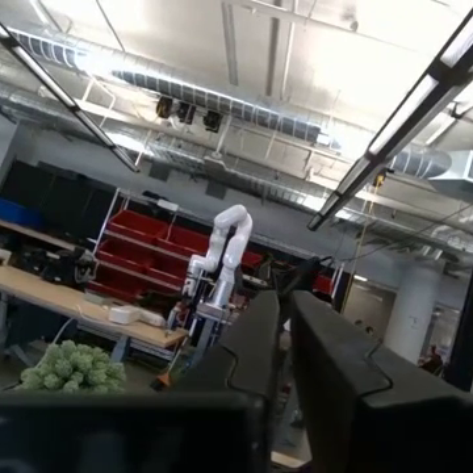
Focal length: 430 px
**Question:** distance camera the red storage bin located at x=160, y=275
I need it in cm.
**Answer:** 440.4 centimetres.

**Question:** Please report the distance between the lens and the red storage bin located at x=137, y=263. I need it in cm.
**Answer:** 446.2 centimetres.

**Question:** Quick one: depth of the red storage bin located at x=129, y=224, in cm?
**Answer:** 464.2 centimetres.

